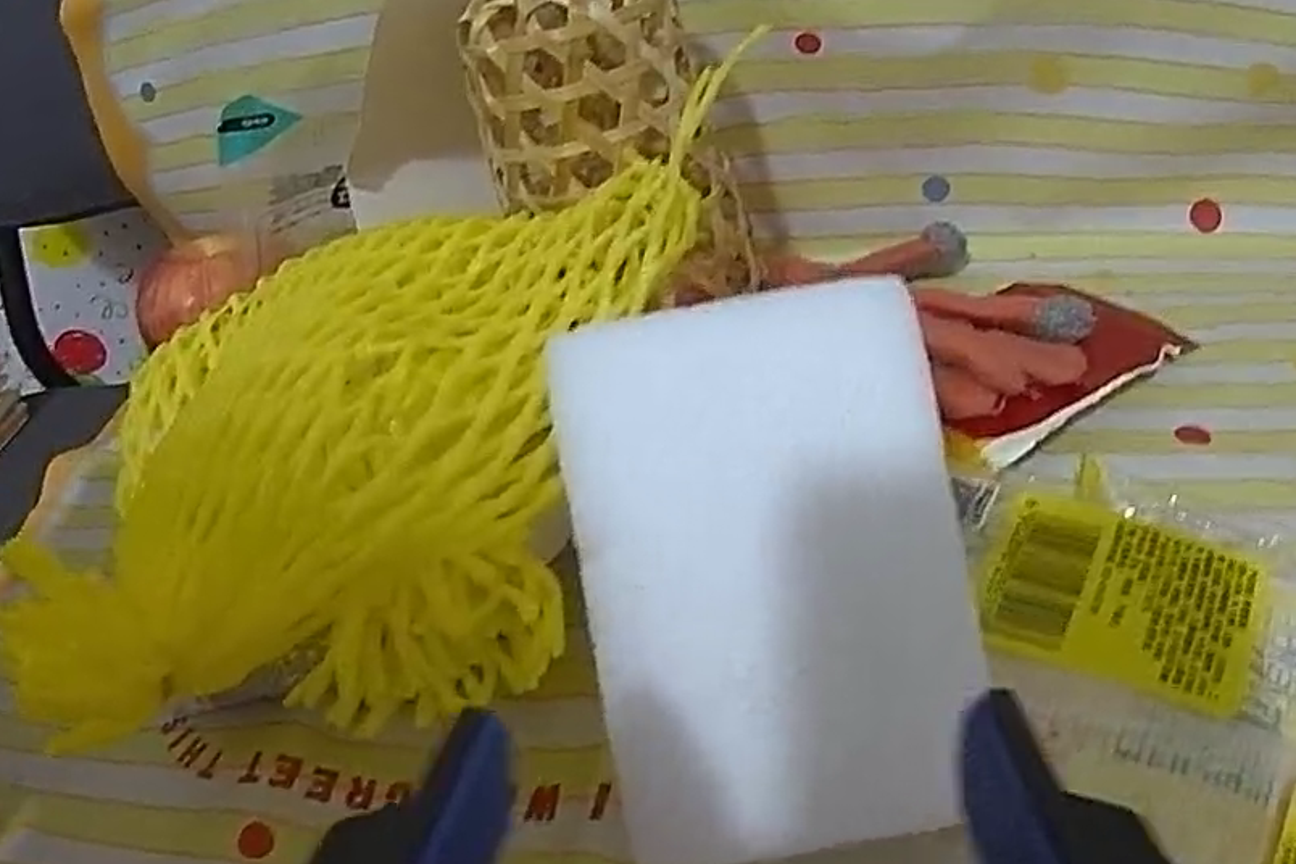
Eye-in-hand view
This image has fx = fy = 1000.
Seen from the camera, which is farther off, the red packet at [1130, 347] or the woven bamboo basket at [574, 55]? red packet
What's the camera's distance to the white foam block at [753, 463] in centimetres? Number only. 17.3
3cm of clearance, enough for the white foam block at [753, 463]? No
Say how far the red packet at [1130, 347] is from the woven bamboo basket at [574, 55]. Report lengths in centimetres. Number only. 20.4
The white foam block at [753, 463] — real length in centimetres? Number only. 9.9
